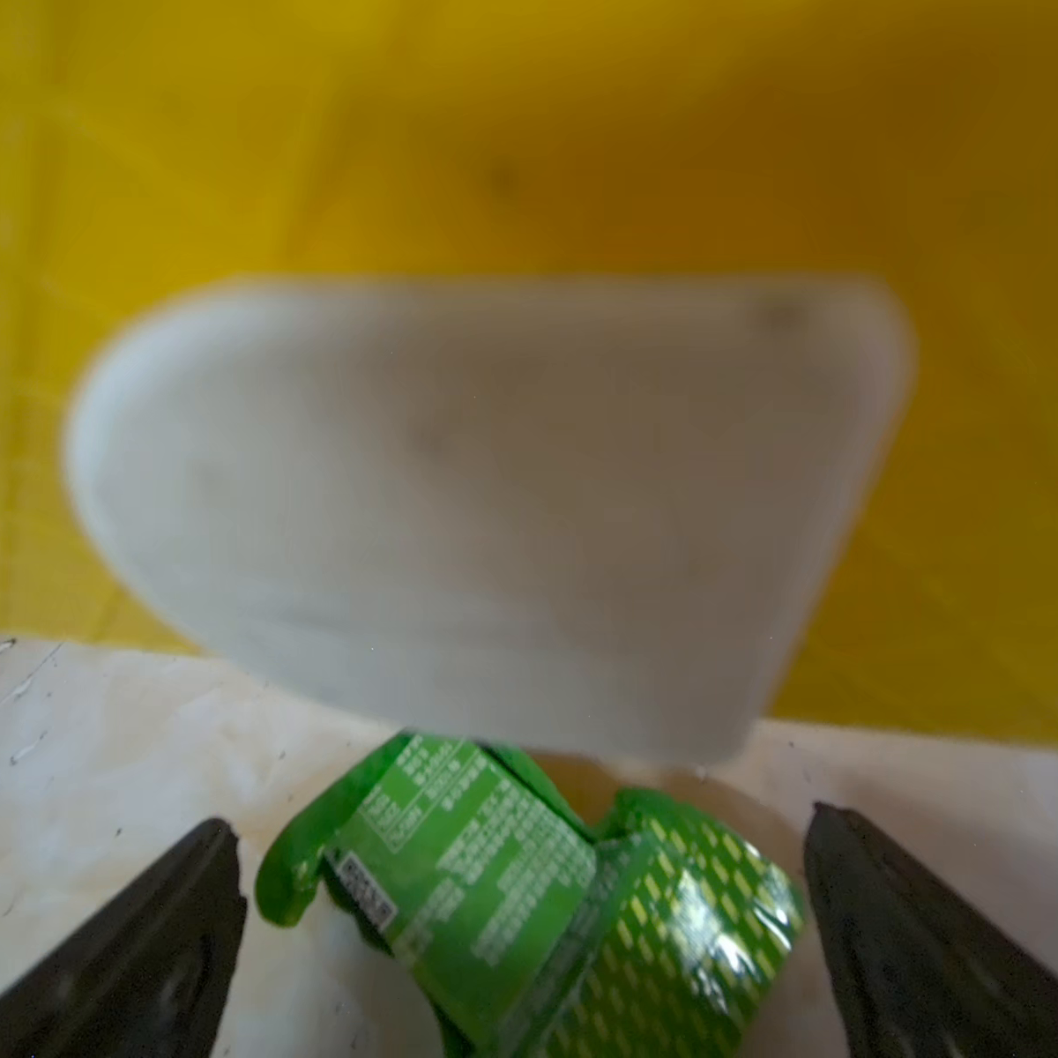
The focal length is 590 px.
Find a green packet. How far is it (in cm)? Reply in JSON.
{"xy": [579, 942], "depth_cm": 9.7}
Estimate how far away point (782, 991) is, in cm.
10.4
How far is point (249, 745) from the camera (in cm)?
14.1
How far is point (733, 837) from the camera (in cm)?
10.4
